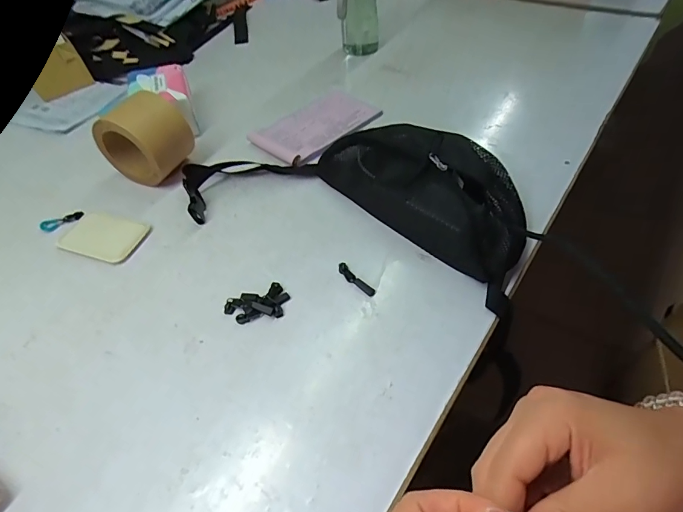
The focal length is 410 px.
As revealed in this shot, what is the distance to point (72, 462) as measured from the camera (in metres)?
0.35

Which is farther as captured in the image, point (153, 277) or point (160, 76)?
point (160, 76)

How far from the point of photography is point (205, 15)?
35.05 inches

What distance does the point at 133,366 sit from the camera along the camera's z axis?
1.323 feet

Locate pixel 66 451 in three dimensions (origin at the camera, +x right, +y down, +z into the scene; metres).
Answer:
(-0.240, 0.170, 0.354)

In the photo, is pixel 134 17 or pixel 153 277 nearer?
pixel 153 277

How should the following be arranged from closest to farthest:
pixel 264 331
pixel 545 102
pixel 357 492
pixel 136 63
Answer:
pixel 357 492, pixel 264 331, pixel 136 63, pixel 545 102

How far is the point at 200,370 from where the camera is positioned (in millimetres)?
397

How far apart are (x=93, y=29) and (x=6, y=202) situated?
0.49 m

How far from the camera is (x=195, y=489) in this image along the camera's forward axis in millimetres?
328

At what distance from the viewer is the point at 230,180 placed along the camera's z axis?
0.57m

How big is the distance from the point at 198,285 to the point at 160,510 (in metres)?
0.22

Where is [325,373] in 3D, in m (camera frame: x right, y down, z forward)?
(-0.015, 0.111, 0.385)

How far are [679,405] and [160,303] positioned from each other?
1.475 feet

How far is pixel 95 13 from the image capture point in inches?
33.64

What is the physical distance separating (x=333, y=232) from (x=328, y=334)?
5.46 inches

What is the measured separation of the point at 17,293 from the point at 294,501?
0.40m

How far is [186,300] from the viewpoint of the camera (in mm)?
445

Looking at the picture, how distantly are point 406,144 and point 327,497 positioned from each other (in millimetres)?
363

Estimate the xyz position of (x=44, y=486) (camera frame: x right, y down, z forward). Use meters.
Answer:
(-0.246, 0.191, 0.336)

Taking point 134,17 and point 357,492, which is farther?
point 134,17

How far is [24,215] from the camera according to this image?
55.6 centimetres

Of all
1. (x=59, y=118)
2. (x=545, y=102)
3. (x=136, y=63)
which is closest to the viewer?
(x=59, y=118)
